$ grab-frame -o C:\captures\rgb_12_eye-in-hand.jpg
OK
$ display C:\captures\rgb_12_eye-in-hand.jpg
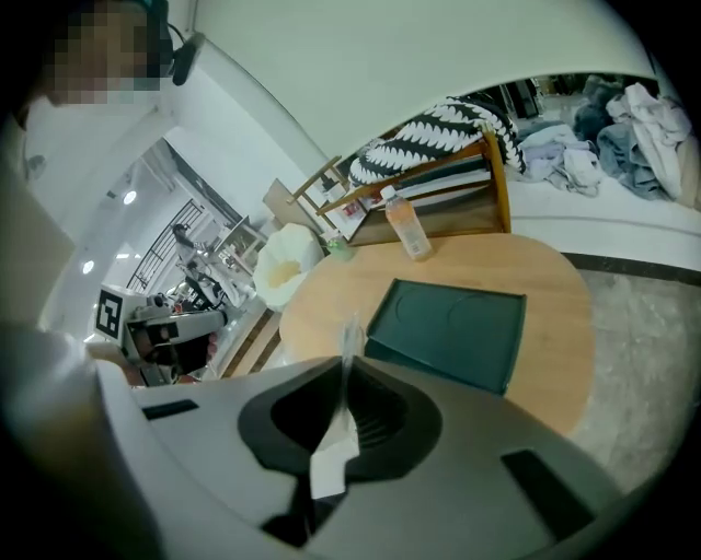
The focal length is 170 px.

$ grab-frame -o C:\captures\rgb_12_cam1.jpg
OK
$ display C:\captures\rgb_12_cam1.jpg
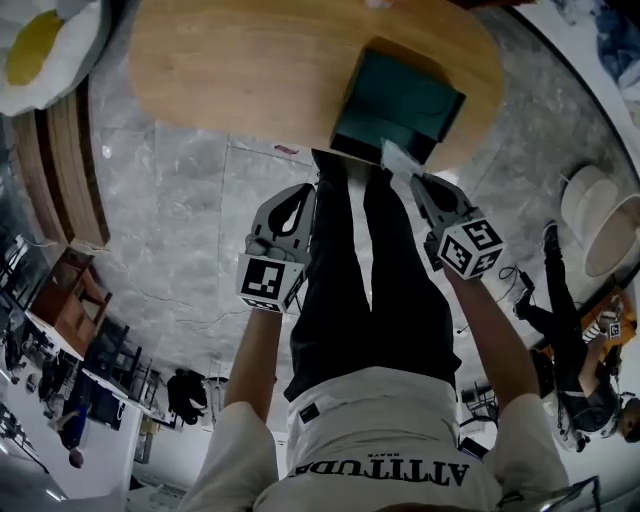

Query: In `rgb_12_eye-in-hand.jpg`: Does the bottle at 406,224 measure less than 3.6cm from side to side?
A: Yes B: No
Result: B
